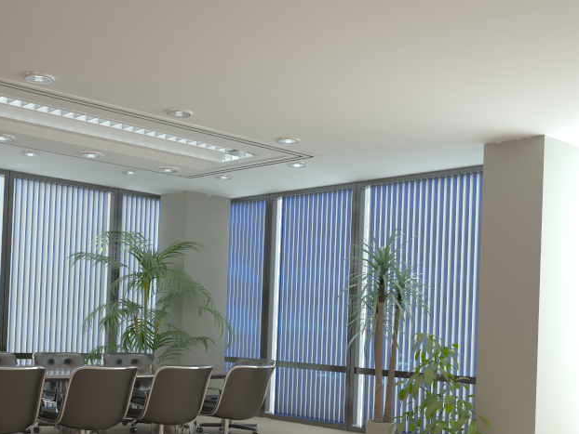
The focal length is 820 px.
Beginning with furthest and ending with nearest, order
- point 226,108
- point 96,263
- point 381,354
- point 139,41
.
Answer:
point 96,263 → point 381,354 → point 226,108 → point 139,41

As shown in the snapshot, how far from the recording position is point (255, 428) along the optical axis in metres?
8.82

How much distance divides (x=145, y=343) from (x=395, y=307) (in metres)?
3.15

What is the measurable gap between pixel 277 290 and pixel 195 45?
612 cm

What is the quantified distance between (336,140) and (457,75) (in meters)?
2.20

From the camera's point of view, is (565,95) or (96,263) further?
(96,263)

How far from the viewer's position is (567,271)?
7.86 meters

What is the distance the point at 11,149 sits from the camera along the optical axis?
8.77 m

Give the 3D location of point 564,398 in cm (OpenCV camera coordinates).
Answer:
(255, 169, 773)

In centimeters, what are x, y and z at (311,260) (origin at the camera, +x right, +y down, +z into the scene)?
(28, 57, 1072)

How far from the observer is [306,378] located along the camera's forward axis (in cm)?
1054

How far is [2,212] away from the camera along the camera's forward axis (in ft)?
32.6

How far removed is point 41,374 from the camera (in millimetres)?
6226

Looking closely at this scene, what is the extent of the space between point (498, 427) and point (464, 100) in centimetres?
302

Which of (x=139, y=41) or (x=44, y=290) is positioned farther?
(x=44, y=290)

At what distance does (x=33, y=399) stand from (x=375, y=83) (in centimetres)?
355

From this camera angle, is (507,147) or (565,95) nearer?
(565,95)

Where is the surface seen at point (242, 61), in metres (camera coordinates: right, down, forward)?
(-0.33, -1.05, 5.77)

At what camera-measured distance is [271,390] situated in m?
11.0

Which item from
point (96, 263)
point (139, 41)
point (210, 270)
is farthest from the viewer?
point (210, 270)

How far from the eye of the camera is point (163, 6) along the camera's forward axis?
15.8 feet

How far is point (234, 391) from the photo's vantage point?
7.71 meters

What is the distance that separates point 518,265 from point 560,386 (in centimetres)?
120
